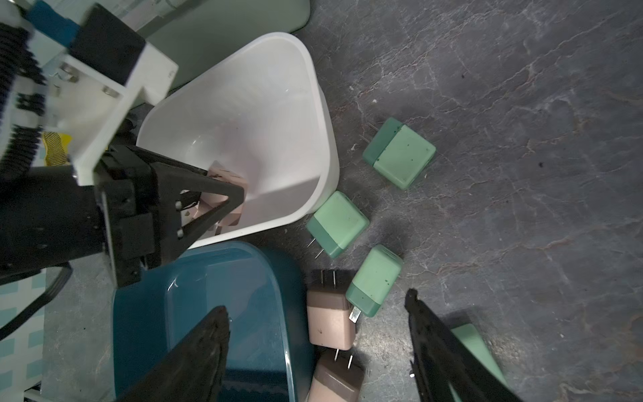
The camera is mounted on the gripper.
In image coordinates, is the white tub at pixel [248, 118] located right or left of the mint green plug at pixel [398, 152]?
Left
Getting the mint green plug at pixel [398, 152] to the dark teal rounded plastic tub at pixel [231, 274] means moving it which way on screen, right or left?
Left
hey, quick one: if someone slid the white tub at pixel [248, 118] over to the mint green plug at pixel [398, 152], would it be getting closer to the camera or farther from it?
Closer
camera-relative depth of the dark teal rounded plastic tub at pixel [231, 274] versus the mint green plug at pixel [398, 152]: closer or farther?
Farther
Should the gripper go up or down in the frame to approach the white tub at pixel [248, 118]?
Up
